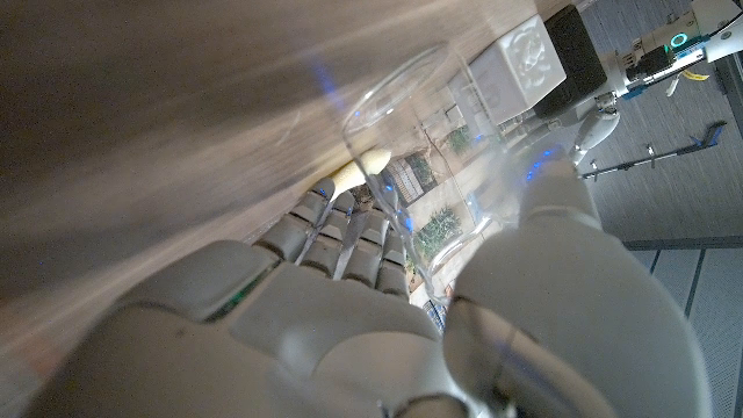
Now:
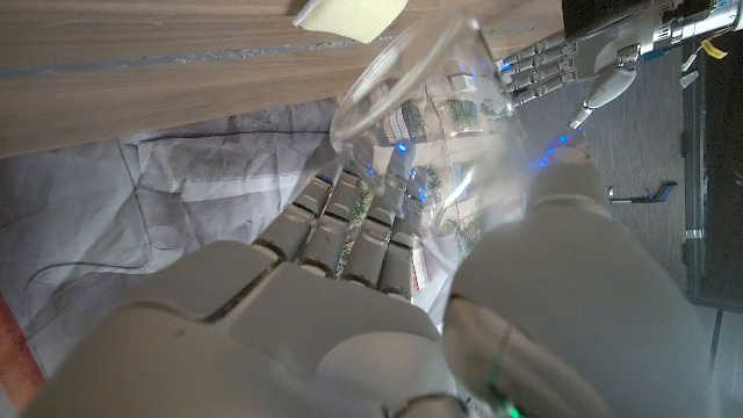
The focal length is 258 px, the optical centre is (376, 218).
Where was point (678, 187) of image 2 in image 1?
[729, 125]
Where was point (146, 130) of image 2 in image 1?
hidden
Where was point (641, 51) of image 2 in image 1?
[618, 95]
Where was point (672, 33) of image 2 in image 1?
[642, 79]
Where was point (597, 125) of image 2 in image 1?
hidden
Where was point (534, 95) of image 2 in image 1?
[526, 145]
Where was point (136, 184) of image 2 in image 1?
hidden
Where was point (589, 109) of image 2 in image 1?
[583, 151]
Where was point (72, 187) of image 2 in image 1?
hidden
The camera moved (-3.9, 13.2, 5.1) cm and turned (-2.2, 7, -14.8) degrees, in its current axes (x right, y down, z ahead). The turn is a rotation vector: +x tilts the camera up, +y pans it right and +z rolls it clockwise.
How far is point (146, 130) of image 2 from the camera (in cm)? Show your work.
In image 1: hidden, so can't triangulate
Depth ≈ 45.4 cm
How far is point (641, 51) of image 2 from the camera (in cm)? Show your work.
In image 1: (618, 95)
Lens distortion: small, but non-square pixels can throw off triangulation
Depth ≈ 37.9 cm
